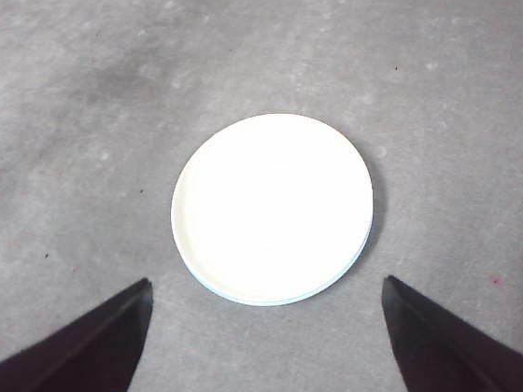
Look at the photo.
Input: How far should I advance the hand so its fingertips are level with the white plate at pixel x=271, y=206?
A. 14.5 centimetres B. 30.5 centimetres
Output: B
